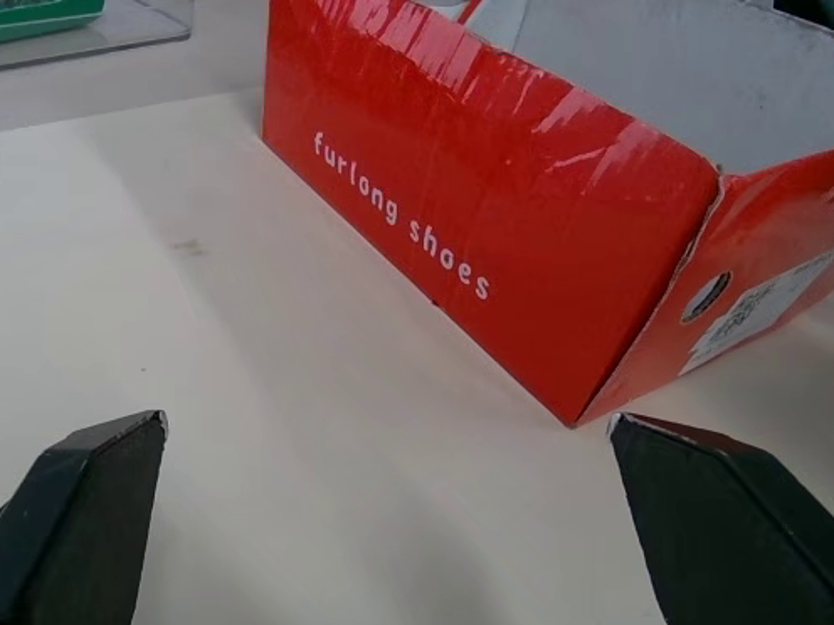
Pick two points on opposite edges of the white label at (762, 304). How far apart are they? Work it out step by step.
Physical size ≈ 5.2 cm
Opposite edges: (689, 370), (818, 255)
Apparent size = sqrt((818 - 689)^2 + (370 - 255)^2) = 173 px
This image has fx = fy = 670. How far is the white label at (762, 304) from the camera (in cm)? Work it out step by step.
Depth = focal length * physical size / apparent size = 670 * 5.2 / 173 = 20.1 cm
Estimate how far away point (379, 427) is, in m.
0.177
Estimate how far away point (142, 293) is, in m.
0.200
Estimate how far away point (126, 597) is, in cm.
8.4
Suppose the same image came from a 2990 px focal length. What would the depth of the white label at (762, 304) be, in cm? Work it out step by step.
Depth = focal length * physical size / apparent size = 2990 * 5.2 / 173 = 89.9 cm
